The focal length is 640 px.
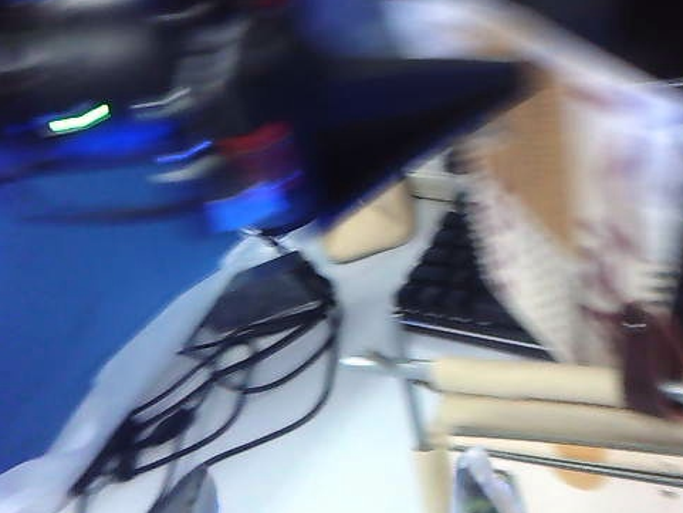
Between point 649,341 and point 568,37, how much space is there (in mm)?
210

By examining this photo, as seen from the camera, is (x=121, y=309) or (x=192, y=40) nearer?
(x=192, y=40)

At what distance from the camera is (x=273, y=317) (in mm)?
571

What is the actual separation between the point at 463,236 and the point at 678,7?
232 mm

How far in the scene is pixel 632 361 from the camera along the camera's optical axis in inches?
7.81

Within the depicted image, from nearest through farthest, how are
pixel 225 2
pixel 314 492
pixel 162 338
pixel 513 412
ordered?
pixel 225 2 → pixel 513 412 → pixel 314 492 → pixel 162 338

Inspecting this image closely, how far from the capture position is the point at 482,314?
431 mm

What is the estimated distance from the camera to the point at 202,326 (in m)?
0.590

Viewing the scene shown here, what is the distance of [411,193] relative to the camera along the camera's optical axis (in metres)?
0.616

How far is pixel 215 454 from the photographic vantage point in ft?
1.616

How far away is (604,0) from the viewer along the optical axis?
319 millimetres

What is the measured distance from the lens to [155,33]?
18.0 centimetres

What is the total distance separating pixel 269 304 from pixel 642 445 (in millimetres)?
386

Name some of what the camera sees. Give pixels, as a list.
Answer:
- page (584, 225)

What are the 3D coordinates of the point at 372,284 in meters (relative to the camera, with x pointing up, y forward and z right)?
(-0.025, 0.565, 0.027)

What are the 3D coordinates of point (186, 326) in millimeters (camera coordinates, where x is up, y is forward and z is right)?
(-60, 577, -133)

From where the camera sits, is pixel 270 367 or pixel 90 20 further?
pixel 270 367

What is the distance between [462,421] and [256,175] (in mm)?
137
